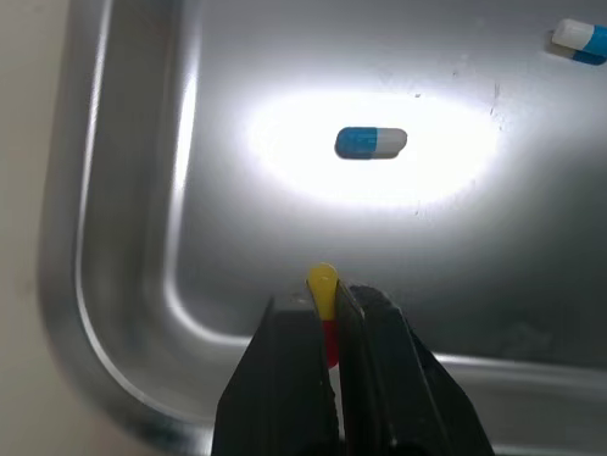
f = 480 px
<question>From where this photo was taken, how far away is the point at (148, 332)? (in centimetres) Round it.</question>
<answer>13 centimetres.</answer>
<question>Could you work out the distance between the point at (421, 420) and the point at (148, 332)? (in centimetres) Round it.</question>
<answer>9 centimetres.</answer>
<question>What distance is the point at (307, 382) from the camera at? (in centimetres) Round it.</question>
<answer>6 centimetres.</answer>
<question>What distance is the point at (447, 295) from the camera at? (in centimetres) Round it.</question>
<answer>15 centimetres.</answer>
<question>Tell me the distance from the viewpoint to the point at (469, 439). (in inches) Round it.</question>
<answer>2 inches.</answer>
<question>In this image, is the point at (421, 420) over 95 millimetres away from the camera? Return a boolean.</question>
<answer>False</answer>
